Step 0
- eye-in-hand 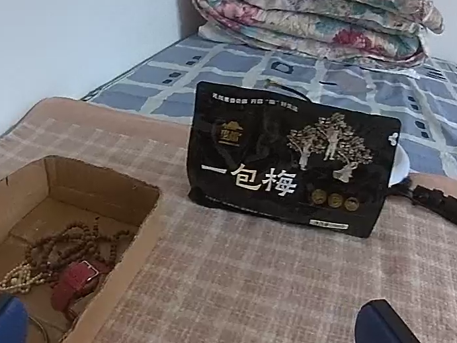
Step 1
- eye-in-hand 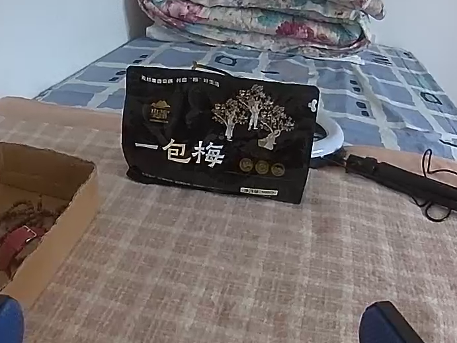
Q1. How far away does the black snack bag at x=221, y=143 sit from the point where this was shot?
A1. 49.7 cm

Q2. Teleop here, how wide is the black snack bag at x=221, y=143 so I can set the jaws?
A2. 15.0 cm

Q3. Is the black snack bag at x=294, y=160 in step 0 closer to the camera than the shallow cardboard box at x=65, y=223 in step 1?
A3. No

